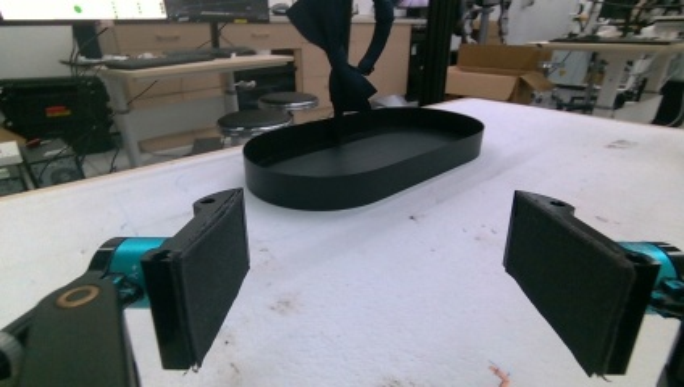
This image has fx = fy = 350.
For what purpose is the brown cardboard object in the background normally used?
Storing or shipping items.
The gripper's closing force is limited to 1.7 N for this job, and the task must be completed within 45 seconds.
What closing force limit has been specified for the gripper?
1.7 N.
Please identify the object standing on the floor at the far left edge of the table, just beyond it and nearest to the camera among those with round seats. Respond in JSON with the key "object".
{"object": "stool"}
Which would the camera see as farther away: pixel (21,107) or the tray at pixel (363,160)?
Pixel (21,107)
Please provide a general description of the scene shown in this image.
The image shows a white work surface in what appears to be a laboratory or workshop, with a black, oval-shaped tray resting on it. Two dark gripper fingers with teal parts extend into the foreground from either side. Desks, monitors, stools and a cardboard box are visible in the background.
